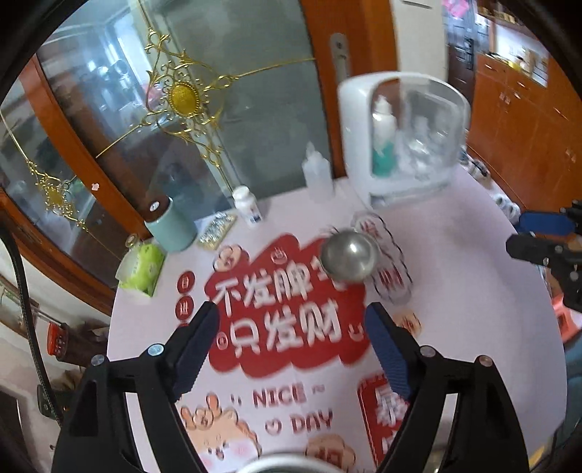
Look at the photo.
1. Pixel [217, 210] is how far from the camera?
Maybe 653 millimetres.
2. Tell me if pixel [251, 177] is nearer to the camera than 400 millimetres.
no
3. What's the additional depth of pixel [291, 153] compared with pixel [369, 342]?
Looks like 210 millimetres.
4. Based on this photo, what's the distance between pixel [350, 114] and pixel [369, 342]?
Somewhere around 408 millimetres.
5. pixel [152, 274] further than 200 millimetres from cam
yes
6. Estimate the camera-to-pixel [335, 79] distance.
383 millimetres from the camera.
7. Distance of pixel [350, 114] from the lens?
Maybe 350 millimetres.
